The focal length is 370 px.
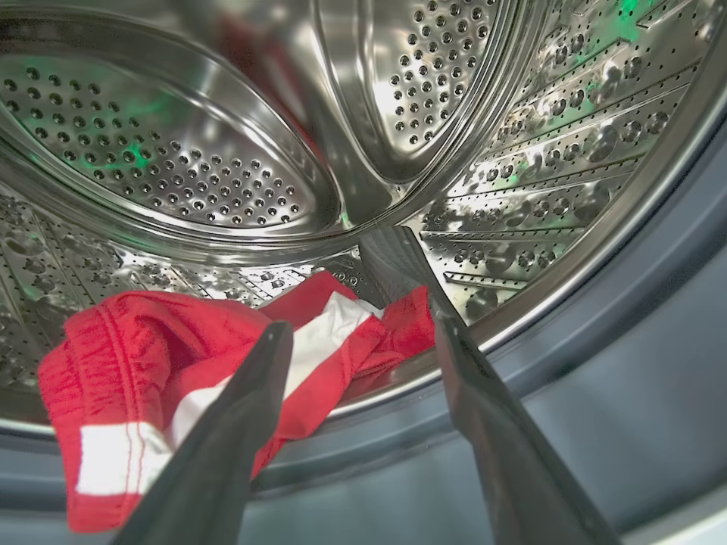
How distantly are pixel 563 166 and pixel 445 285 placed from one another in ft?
0.450

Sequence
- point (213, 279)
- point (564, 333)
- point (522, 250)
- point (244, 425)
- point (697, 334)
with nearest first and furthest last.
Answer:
point (244, 425), point (697, 334), point (564, 333), point (522, 250), point (213, 279)

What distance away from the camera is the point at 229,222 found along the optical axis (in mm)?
420

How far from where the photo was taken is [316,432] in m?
0.173

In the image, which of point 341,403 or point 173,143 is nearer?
point 341,403

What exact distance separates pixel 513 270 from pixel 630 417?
18.3 cm

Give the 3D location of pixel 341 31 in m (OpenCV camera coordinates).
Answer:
(-0.018, -0.197, 0.296)

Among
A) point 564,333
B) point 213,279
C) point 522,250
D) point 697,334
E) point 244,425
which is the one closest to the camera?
point 244,425

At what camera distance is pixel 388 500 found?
14.1cm

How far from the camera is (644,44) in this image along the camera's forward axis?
8.92 inches

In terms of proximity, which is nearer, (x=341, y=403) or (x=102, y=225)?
(x=341, y=403)

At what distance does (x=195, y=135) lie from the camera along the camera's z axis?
14.61 inches

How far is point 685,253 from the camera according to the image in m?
0.116

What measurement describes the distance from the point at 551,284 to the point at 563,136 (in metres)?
0.193

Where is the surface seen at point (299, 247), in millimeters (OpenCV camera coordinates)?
(-76, -28, 433)

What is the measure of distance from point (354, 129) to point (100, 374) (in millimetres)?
307

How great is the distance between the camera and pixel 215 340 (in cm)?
17.3

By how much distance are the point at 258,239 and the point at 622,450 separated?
38.6cm

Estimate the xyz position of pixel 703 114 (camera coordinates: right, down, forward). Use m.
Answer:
(0.115, -0.054, 0.117)

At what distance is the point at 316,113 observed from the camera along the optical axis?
352 mm

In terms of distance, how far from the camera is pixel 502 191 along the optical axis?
33.9cm

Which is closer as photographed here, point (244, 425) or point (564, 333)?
point (244, 425)

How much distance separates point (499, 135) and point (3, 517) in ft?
1.341
